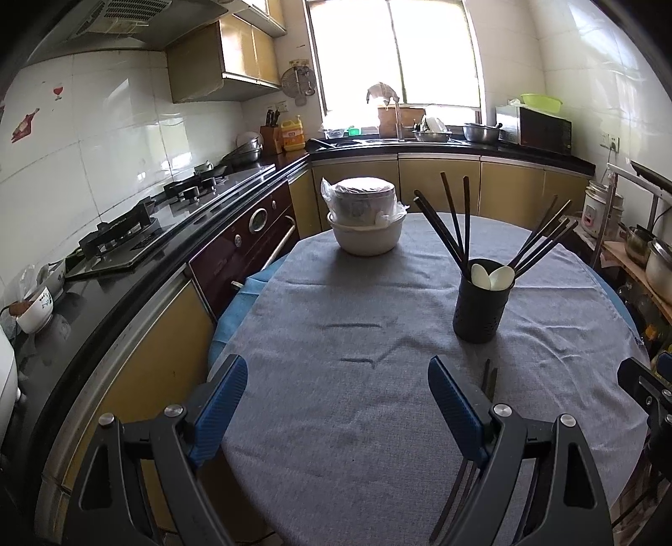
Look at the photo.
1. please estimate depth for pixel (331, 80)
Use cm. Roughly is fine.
Approximately 135 cm.
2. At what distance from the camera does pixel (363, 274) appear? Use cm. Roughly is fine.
Somewhere near 52 cm.
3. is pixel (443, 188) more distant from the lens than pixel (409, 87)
nope
